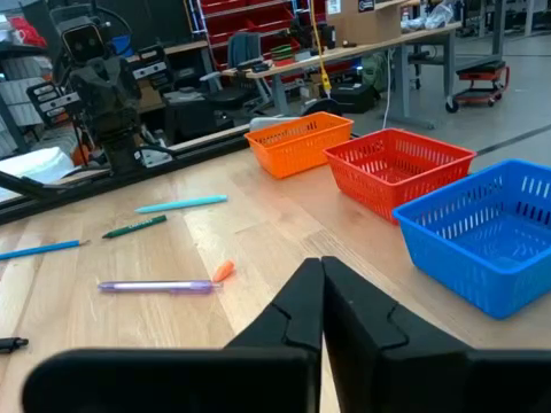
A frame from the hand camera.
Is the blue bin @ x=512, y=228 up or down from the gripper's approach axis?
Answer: down
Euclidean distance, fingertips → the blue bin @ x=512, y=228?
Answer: 31.9 cm
